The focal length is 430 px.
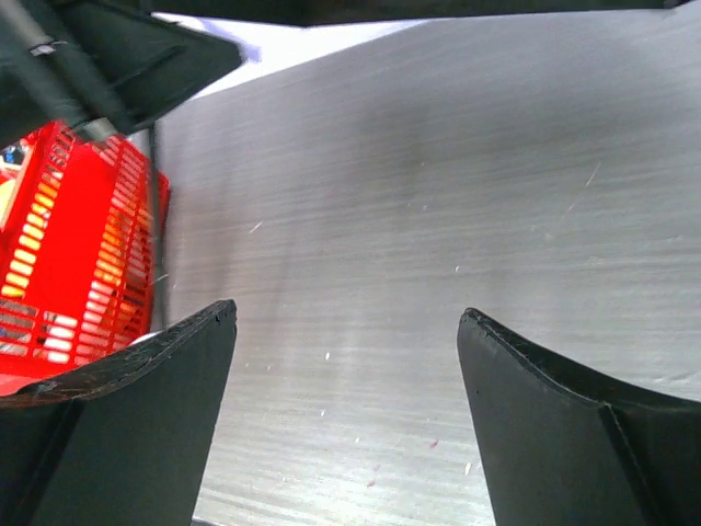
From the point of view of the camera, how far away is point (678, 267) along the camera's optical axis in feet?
1.19

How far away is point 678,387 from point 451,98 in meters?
0.40

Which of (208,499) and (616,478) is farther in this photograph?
(208,499)

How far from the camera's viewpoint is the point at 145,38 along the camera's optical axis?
0.22m

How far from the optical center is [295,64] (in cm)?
74.5

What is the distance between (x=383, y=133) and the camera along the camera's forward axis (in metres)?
0.58

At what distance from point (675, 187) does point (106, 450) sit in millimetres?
475

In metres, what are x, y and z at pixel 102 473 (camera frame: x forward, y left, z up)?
(0.072, 0.042, -0.036)

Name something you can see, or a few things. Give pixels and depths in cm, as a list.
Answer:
- basket (77,242): 55.1 cm

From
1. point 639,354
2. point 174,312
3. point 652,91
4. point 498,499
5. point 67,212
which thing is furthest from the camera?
point 174,312

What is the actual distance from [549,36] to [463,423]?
467mm

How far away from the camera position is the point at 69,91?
196 mm

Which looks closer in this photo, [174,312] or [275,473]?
[275,473]

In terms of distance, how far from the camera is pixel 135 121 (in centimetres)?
22.6

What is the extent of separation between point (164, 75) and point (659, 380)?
0.41m

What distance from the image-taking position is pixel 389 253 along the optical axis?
499 millimetres

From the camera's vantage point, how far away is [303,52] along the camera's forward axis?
74.7 centimetres

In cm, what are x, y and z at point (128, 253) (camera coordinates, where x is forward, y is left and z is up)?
(63.2, 33.1, 1.3)
